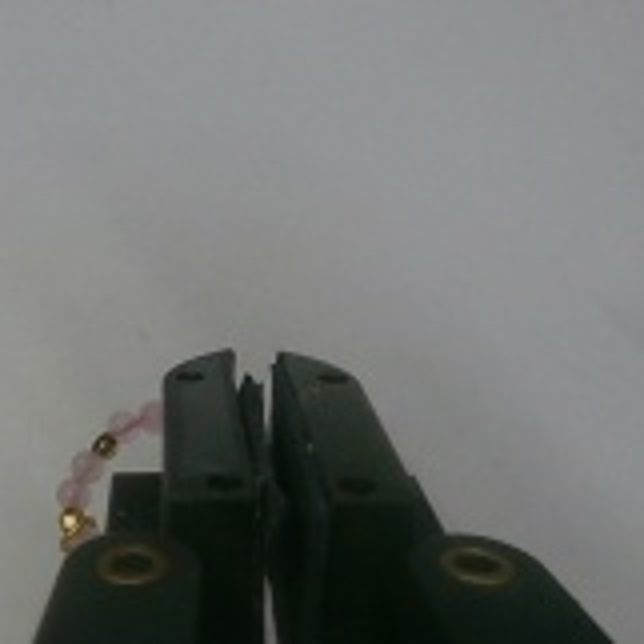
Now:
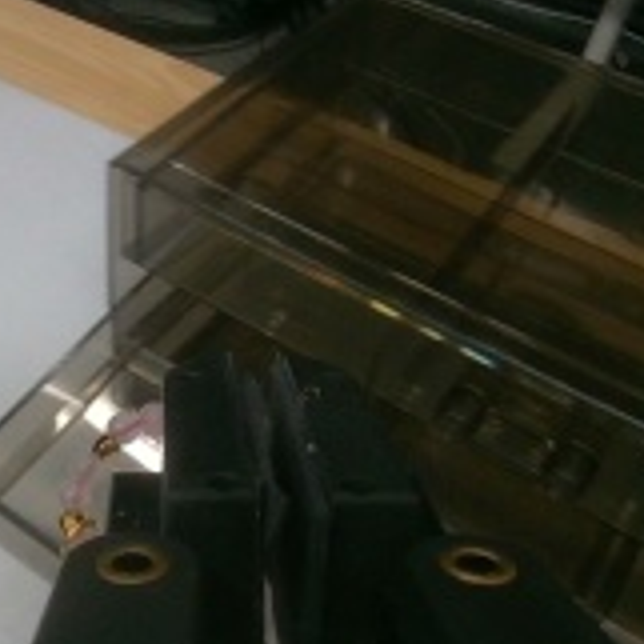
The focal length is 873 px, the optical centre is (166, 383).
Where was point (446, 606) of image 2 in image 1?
on the gripper
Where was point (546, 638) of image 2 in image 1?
on the gripper
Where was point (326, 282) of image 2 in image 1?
out of view
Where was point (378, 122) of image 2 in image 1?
out of view
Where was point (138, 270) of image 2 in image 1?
out of view
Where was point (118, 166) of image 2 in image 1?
out of view
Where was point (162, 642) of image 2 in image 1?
on the gripper
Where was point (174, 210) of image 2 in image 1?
out of view
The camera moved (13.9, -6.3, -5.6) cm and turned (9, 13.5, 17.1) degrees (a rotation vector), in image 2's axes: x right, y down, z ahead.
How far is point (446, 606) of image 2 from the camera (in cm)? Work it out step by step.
Same point in image 1: it moves with the camera, so can't triangulate
Estimated depth ~ 6.6 cm
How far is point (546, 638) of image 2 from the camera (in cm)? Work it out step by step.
Same point in image 1: it moves with the camera, so can't triangulate
Estimated depth ~ 6.2 cm
